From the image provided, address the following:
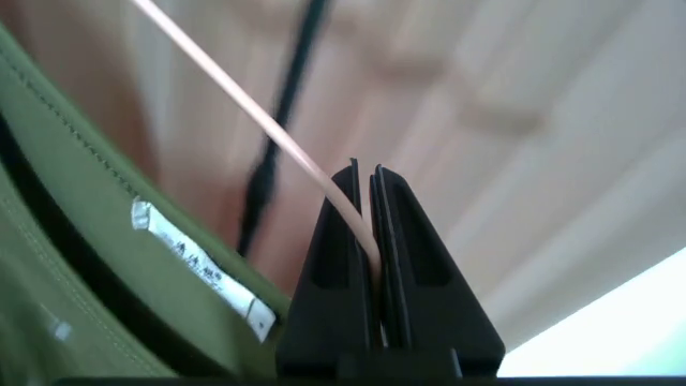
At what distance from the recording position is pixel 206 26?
467mm

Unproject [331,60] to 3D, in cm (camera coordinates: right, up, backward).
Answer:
(-1.4, 19.3, -49.3)

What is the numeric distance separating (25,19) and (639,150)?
3.284ft

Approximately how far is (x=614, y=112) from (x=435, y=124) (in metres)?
0.298

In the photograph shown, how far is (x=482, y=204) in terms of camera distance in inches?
28.84

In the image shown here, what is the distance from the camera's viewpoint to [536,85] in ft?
1.767

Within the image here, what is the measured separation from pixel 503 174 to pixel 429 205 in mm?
154

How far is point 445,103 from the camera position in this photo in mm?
557

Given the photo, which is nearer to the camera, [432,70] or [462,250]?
[432,70]

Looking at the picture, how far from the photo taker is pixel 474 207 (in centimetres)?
74.0

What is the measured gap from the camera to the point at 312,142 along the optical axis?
0.596 metres

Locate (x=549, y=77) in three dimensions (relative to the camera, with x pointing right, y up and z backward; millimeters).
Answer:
(321, 183, -529)

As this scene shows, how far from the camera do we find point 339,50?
0.484m

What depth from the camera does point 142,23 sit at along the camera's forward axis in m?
0.481

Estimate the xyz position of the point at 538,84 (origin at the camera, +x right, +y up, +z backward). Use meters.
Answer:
(0.309, 0.175, -0.537)

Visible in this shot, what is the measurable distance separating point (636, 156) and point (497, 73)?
0.343 m

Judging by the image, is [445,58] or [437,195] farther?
[437,195]

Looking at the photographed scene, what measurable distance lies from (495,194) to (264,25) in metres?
0.540

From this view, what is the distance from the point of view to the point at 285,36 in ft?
1.541

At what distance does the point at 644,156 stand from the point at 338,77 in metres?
0.585

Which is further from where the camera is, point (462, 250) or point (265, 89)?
point (462, 250)
